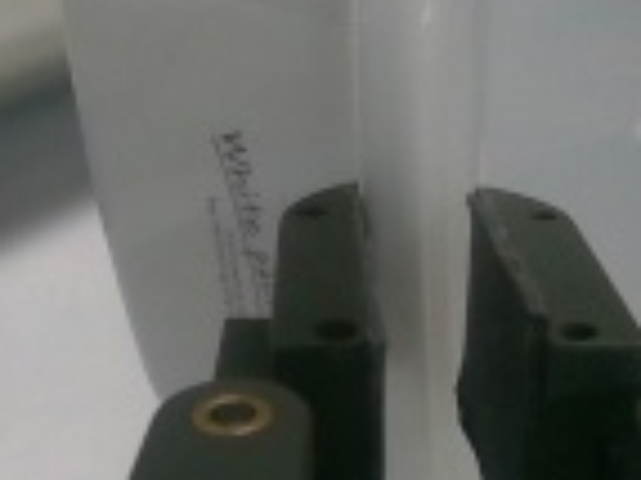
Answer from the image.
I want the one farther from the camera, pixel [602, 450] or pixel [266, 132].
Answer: Pixel [266, 132] is farther.
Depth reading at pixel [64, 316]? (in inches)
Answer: Roughly 10.4 in.
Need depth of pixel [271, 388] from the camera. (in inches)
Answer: Estimated at 3.1 in.
